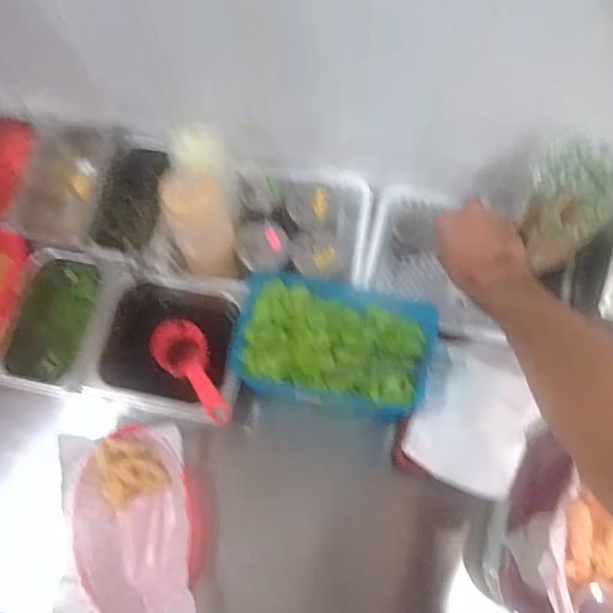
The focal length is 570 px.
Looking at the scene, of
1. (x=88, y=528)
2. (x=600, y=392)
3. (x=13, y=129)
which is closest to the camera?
(x=600, y=392)

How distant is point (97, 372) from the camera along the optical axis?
2.179 ft

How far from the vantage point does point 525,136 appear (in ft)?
2.068

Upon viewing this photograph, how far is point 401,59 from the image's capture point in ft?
1.879

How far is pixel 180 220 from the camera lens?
0.632 meters

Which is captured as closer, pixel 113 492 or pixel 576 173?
pixel 576 173

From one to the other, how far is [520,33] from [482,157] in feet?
0.488

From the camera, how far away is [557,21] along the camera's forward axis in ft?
1.702

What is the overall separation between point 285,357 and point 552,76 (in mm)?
376

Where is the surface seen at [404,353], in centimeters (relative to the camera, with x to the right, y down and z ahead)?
(11.1, 5.8, 63.1)

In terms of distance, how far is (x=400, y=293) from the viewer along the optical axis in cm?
76.2

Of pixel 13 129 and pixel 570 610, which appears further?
pixel 13 129

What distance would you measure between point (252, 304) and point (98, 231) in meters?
0.251

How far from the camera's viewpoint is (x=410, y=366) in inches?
24.64

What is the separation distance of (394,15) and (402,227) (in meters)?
0.253

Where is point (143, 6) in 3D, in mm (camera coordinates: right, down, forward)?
(-157, -281, 621)

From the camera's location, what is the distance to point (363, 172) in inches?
28.38

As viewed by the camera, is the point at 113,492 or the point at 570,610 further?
the point at 113,492

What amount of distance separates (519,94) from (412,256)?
9.35 inches

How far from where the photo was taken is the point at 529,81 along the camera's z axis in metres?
0.577

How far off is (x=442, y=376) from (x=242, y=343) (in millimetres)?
222

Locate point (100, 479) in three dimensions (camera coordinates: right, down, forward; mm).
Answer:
(-239, 205, 637)

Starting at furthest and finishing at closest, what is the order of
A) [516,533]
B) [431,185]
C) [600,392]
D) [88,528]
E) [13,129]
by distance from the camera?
[13,129], [431,185], [88,528], [516,533], [600,392]
